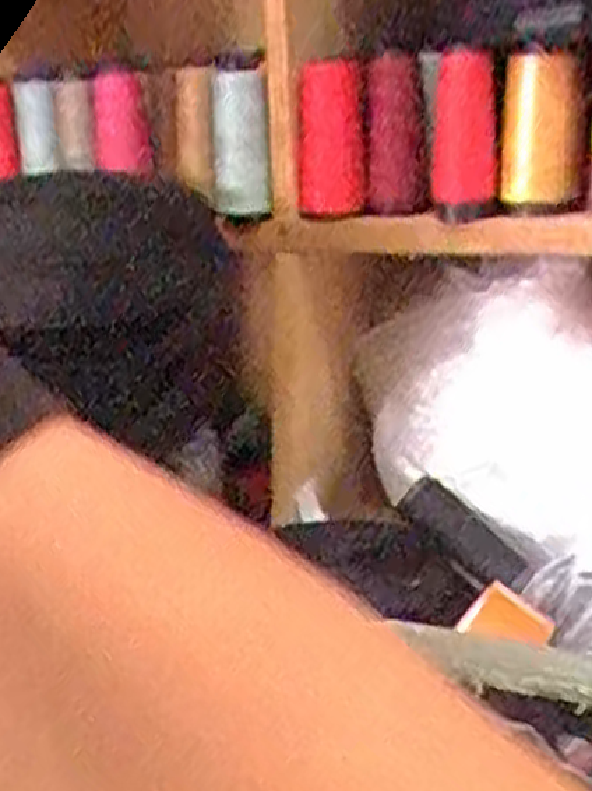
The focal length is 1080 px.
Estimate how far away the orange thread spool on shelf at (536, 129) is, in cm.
70.9
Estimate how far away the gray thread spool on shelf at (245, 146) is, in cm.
81.7
